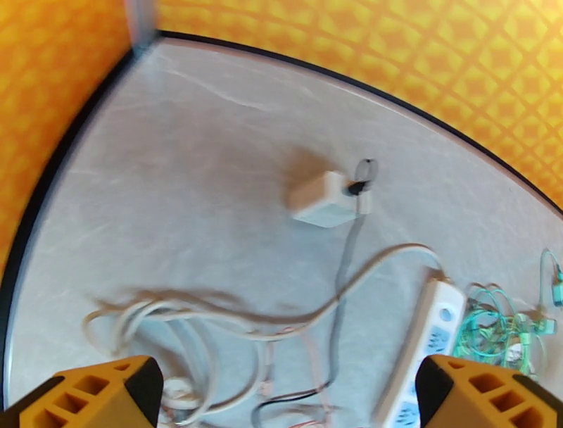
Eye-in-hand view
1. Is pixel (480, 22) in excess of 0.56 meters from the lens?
no
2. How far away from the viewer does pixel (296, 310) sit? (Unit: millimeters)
284 millimeters
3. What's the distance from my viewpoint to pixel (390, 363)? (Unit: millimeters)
282 millimeters
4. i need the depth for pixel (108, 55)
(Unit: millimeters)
312 millimeters
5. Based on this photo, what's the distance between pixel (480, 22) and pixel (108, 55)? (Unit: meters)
0.527 meters
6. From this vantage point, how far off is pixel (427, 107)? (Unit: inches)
16.6 inches
